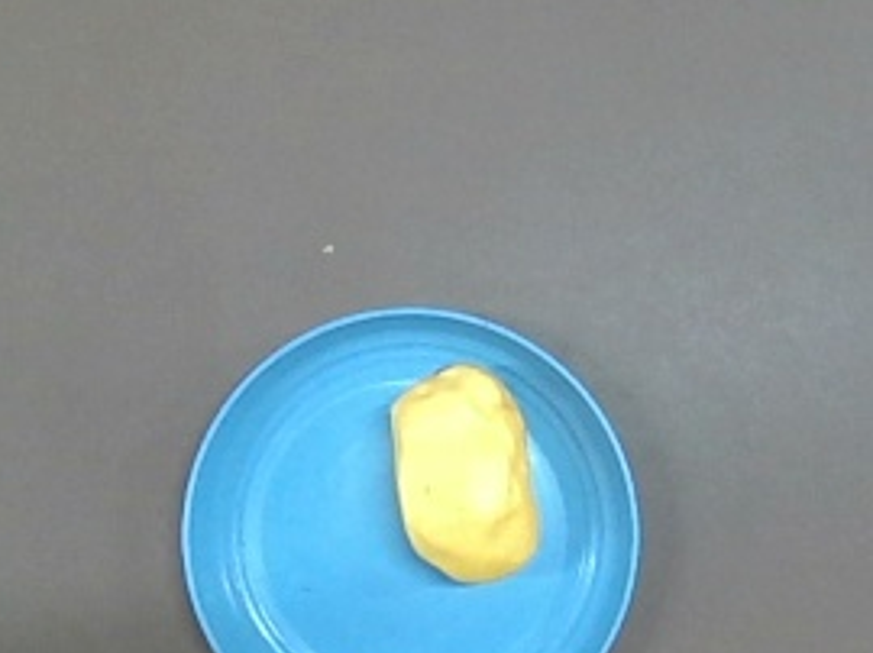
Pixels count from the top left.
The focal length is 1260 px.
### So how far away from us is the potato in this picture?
51.1 centimeters

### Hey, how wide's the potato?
5.7 centimeters

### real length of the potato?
9.2 centimeters

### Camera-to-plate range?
55.7 centimeters

